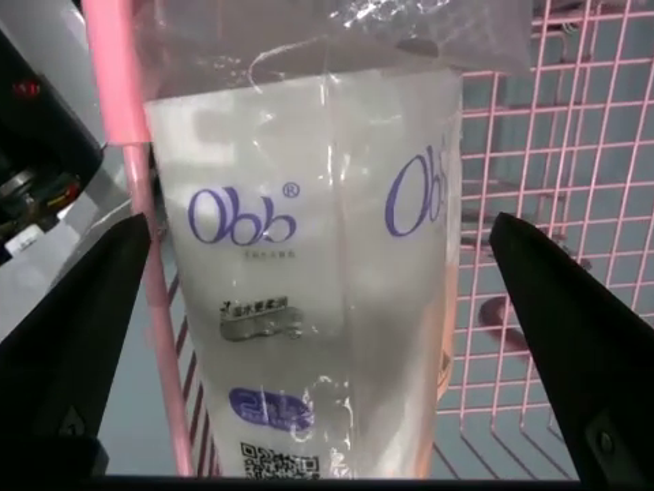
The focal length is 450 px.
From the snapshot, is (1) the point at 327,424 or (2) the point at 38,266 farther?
(2) the point at 38,266

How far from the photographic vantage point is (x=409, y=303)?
0.424ft

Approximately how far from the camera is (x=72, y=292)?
93mm

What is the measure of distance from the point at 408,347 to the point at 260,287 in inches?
1.89

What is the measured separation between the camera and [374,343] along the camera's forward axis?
0.125 m

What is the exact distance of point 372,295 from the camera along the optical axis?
12.0 cm

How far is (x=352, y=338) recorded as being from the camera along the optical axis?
121mm

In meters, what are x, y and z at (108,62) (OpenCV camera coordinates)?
(-0.061, -0.051, 0.120)

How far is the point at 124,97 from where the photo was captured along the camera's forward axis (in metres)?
0.122

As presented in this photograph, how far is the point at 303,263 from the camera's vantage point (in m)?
0.113

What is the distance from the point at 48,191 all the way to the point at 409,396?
0.708 m

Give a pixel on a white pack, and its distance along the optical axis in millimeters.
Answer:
[312,341], 120 millimeters

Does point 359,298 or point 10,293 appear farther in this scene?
point 10,293

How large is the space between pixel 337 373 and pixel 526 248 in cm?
5.8

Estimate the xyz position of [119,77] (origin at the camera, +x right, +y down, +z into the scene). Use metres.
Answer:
(-0.058, -0.047, 0.121)

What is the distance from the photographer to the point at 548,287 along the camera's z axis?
4.31 inches

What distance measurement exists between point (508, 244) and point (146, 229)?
0.100 meters
